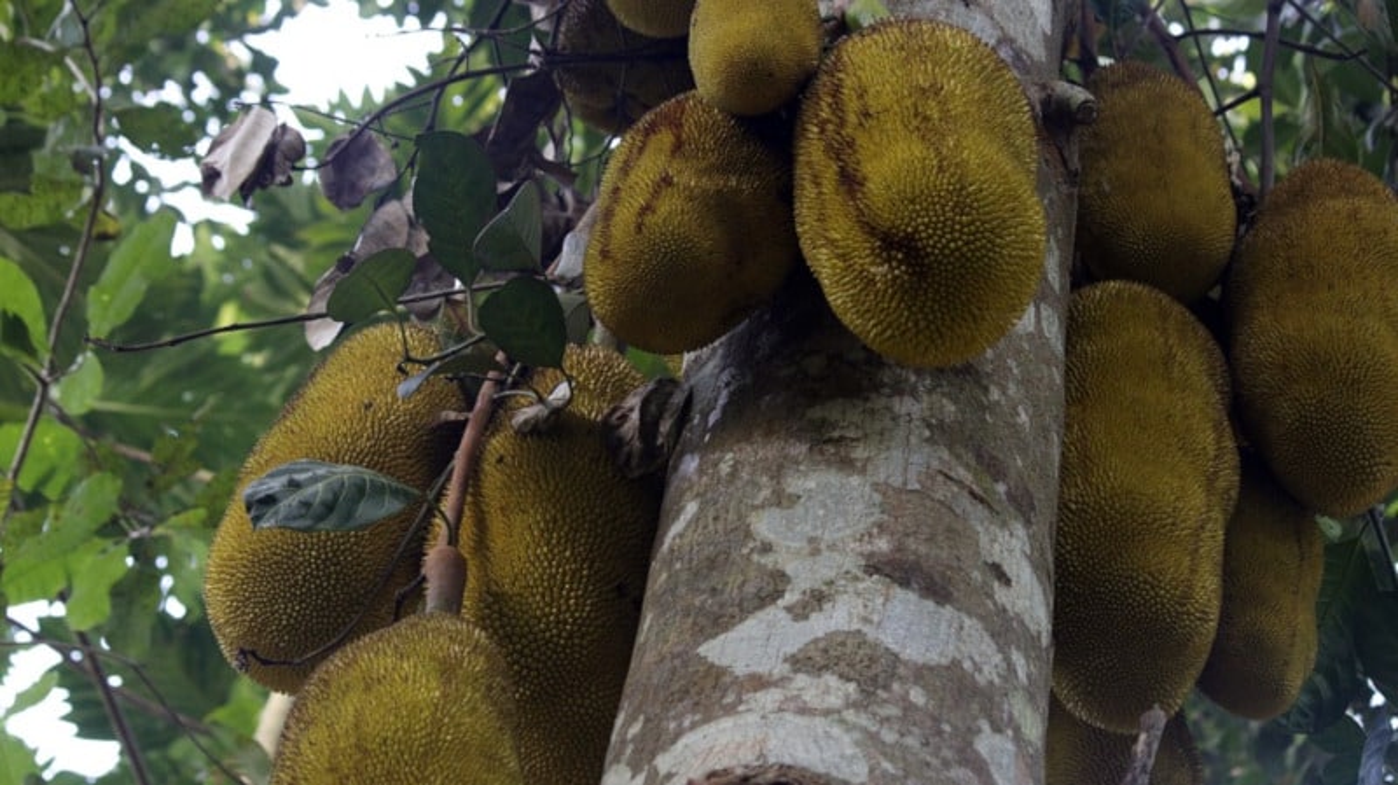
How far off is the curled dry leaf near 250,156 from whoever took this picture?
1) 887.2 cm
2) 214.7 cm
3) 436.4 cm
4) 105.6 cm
2
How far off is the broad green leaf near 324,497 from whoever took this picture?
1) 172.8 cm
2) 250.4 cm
1
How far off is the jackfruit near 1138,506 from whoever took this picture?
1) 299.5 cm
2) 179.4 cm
2
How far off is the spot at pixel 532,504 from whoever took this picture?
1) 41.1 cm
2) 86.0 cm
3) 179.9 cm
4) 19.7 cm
3
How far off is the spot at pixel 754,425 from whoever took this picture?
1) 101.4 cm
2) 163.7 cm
2
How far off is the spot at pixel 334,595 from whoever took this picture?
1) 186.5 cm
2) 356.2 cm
1
